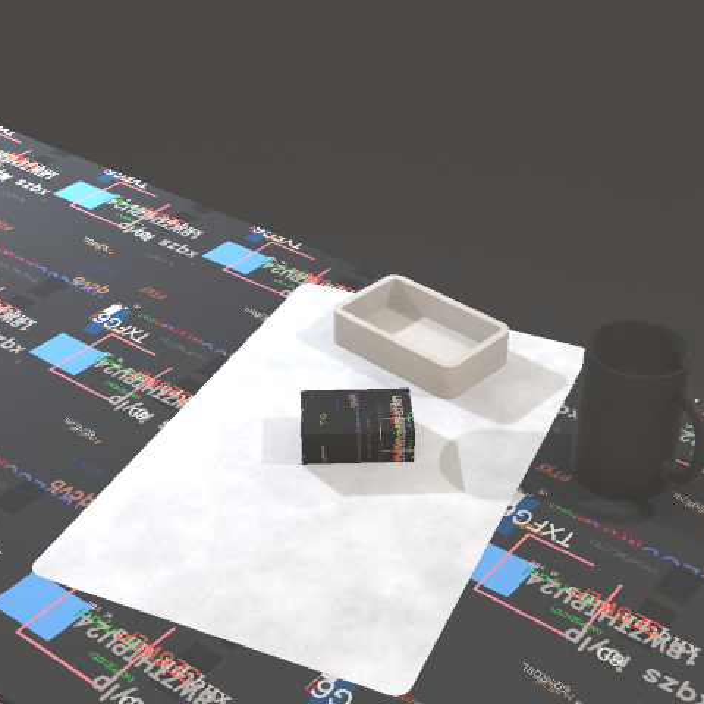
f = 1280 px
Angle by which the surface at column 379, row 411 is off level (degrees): 0
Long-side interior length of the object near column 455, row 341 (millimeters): 127
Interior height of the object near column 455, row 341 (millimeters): 27
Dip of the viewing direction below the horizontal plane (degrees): 34
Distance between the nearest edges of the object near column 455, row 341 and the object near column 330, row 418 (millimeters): 39
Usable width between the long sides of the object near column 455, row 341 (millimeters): 74
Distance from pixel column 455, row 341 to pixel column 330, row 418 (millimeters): 185
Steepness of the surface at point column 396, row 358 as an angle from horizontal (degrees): 90
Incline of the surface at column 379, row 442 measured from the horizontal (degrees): 90
